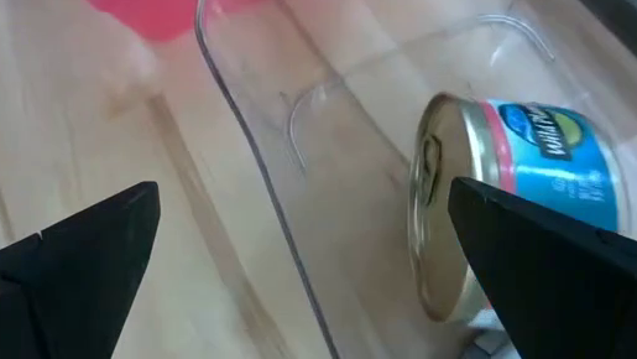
What planar nudge makes the fingers point straight at the tin can seen at (530, 147)? (in cm) Roughly is fine. Format: JSON Count left and up as positive.
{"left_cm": -7, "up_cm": 1}
What's the along-axis gap between the gripper tips and the tin can seen at (530, 147)? (in cm) Roughly is fine. Format: JSON
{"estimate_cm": 2}
